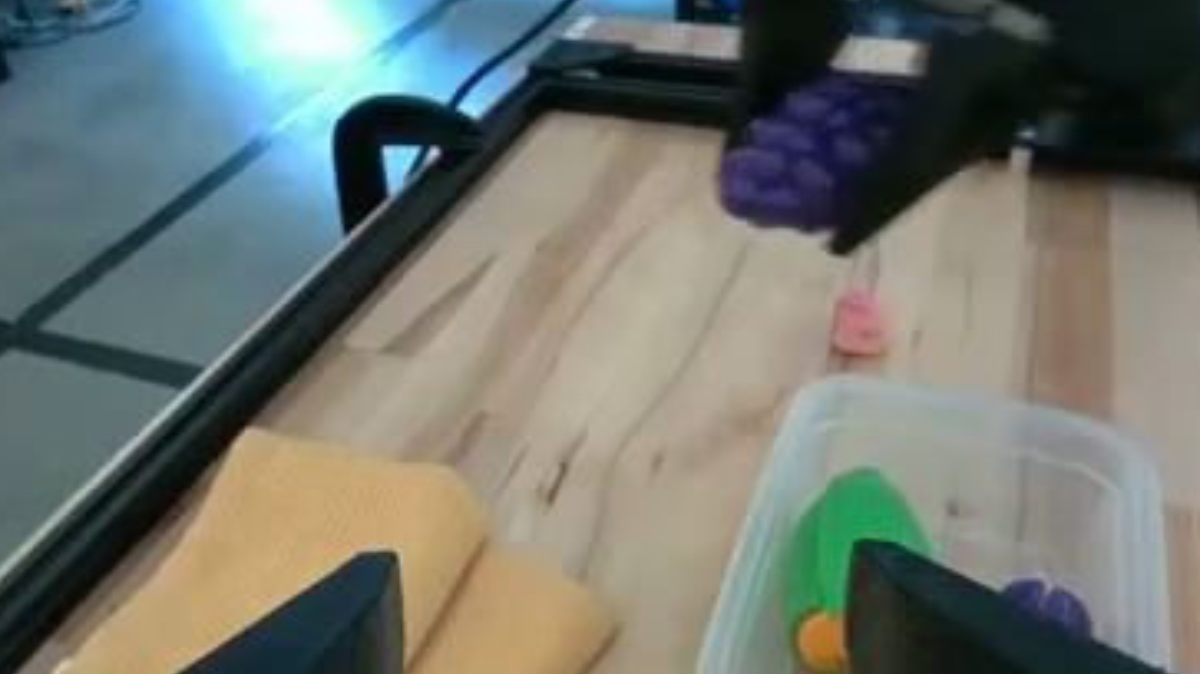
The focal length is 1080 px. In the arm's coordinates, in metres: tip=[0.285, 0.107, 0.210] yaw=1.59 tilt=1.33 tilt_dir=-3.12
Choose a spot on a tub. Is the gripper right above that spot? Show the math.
Tub: pixel (1095, 490)
Spot straight below the gripper: below the picture
Error right in the picture ≈ 0.184 m
Error up in the picture ≈ 0.214 m
Picture right, in the arm's axes = (cos(yaw), sin(yaw)) = (cos(1.59), sin(1.59)) = (-0.019, 1.000)
Picture up, in the arm's axes = (-sin(yaw), cos(yaw)) = (-1.000, -0.019)
Move = error right * picture right + error up * picture up = 0.184 * (-0.019, 1.000) + 0.214 * (-1.000, -0.019) = (-0.217, 0.180) m
New position = tip + move = (0.285, 0.107) + (-0.217, 0.180) = (0.068, 0.287) m
Length of the move = sqrt((-0.217)^2 + 0.180^2) = 0.282 m
Lined up (within 0.02 m)? 0.282 >= 0.02, so no
